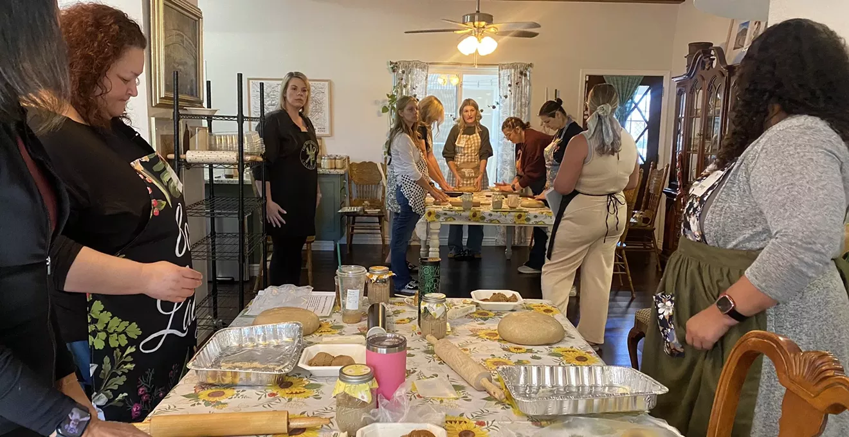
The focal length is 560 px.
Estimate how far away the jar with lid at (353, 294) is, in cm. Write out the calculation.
Edge pixels: (352, 264), (348, 323)
Actual span ≈ 16.7 cm
Span in the image = √((352 − 348)² + (323 − 264)²) = 59 px
Distance = focal length × actual span / span in the image = 560 × 16.7 / 59 = 158.5 cm
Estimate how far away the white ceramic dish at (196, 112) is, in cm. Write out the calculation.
Edge pixels: (180, 110), (217, 111)
Actual span ≈ 19.5 cm
Span in the image = √((217 − 180)² + (111 − 110)²) = 37 px
Distance = focal length × actual span / span in the image = 560 × 19.5 / 37 = 295.1 cm
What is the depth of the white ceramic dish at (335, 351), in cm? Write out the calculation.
Edge pixels: (299, 360), (365, 360)
Actual span ≈ 15.7 cm
Span in the image = 365 − 299 = 66 px
Distance = focal length × actual span / span in the image = 560 × 15.7 / 66 = 133.2 cm
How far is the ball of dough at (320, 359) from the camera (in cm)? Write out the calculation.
Edge pixels: (308, 360), (332, 360)
Actual span ≈ 5.4 cm
Span in the image = 332 − 308 = 24 px
Distance = focal length × actual span / span in the image = 560 × 5.4 / 24 = 126.0 cm
